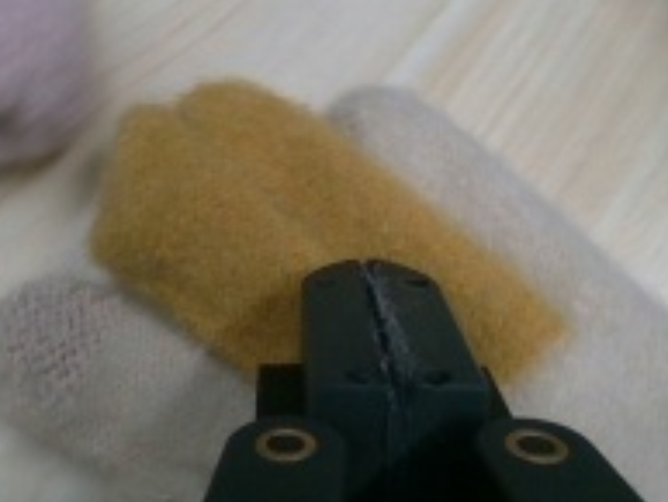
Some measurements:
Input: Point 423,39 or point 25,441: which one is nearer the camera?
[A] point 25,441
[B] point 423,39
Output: A
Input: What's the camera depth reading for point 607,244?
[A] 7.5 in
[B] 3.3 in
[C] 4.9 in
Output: C
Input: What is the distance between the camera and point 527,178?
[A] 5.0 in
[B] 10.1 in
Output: A
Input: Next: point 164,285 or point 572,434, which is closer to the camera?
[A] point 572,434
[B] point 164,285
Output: A
